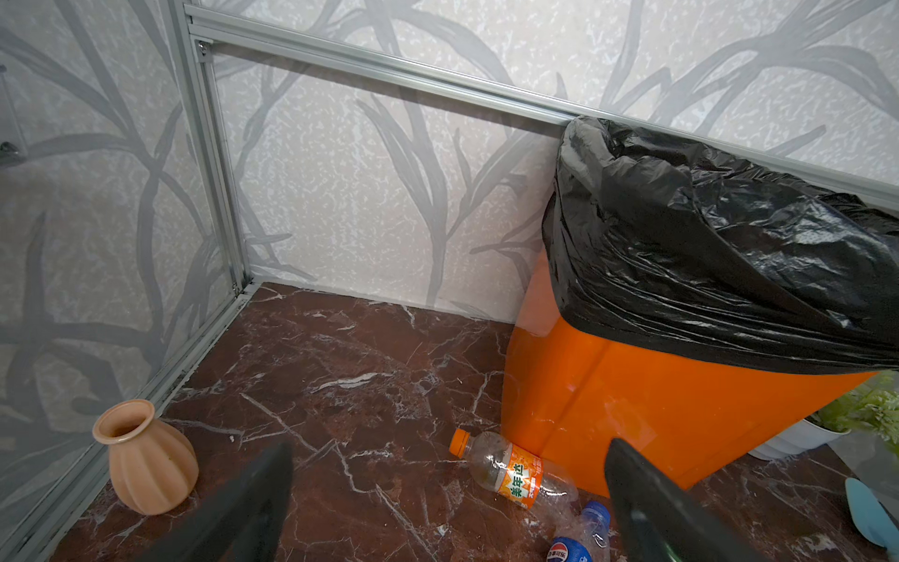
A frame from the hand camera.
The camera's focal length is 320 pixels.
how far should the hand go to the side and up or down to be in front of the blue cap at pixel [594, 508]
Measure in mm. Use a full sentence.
Lining the jaws up with the blue cap at pixel [594, 508] requires a translation of 185 mm to the right and 324 mm down.
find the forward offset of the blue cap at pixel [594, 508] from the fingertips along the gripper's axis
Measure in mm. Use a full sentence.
The gripper's remaining advance to be level with the blue cap at pixel [594, 508] is 167 mm.
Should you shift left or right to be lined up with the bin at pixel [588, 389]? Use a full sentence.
To line up with the bin at pixel [588, 389], the gripper must shift right.
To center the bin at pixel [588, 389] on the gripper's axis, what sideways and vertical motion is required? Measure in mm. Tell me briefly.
Move 150 mm to the right and 155 mm down.
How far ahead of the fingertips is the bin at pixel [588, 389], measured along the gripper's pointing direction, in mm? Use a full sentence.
Depth-wise, along the approach, the bin at pixel [588, 389] lies in front of the fingers by 183 mm.
